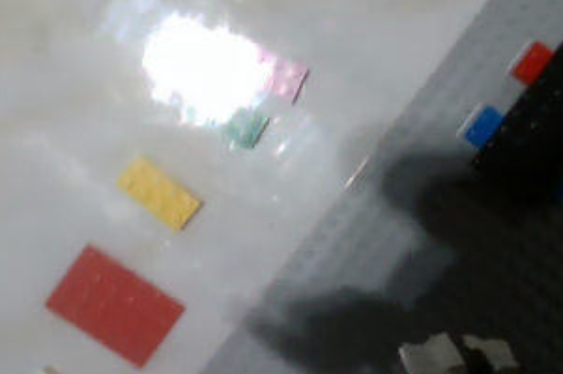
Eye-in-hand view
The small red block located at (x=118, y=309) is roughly 30 millimetres across.
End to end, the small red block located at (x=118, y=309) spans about 47 millimetres.
